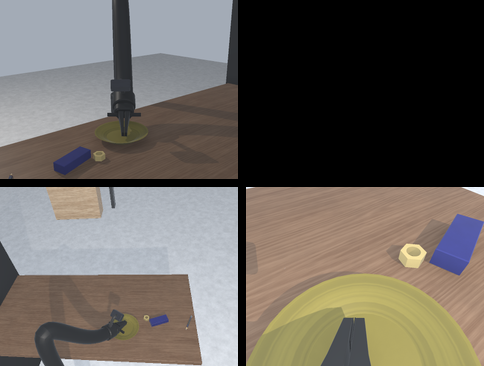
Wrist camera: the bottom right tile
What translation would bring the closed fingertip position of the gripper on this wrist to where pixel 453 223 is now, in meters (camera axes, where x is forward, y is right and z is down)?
(0.082, 0.120, -0.104)

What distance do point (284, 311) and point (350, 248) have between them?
11.0cm

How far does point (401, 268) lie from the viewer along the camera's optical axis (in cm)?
17.9

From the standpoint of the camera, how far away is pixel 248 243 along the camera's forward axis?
0.670ft

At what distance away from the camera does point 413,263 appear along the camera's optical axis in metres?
0.174

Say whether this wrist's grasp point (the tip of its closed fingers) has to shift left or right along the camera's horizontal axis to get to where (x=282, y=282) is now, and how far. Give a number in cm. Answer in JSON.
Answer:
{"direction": "left", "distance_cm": 7.9}

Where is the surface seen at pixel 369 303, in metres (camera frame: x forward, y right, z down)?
(0.141, 0.004, 0.024)

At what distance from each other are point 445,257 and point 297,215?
0.731 ft

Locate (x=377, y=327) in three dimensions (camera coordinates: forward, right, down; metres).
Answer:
(0.131, 0.010, 0.043)

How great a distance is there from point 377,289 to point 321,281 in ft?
0.207

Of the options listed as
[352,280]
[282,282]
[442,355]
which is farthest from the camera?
[282,282]

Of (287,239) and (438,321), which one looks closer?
(438,321)

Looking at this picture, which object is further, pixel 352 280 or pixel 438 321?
pixel 352 280

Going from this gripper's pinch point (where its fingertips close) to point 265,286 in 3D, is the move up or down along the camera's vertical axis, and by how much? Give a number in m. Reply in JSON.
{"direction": "up", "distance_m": 0.026}

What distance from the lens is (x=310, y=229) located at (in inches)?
8.82

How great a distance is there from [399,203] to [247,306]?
26.6cm

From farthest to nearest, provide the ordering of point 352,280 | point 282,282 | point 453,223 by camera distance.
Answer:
point 453,223
point 282,282
point 352,280

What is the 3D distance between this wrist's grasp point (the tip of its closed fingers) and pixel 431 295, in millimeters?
86

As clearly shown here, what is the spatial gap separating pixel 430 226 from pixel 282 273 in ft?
0.697

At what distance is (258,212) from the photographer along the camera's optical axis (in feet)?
0.826

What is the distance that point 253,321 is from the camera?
0.453 ft

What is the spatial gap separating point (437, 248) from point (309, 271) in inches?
5.63

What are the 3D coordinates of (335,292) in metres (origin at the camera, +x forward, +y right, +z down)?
(0.140, -0.026, 0.014)

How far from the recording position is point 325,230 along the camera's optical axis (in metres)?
0.224

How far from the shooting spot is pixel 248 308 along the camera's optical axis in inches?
5.75

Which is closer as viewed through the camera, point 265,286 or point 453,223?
point 265,286

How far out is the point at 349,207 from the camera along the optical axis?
0.265 m
